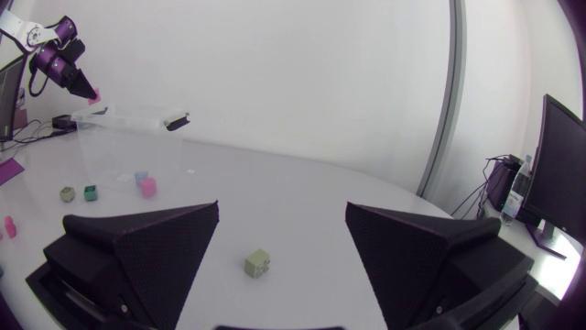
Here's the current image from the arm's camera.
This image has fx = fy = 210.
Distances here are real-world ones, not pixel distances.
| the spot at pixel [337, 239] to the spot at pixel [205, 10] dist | 88.1 centimetres |
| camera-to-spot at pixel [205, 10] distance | 63.5 centimetres |
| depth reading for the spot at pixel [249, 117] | 77.8 centimetres |
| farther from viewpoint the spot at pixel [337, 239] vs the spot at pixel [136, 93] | the spot at pixel [136, 93] |
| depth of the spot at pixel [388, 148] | 81.5 centimetres |
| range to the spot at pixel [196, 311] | 18.2 centimetres |
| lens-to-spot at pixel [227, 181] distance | 53.2 centimetres |
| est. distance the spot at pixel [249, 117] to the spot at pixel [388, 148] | 59.0 centimetres |
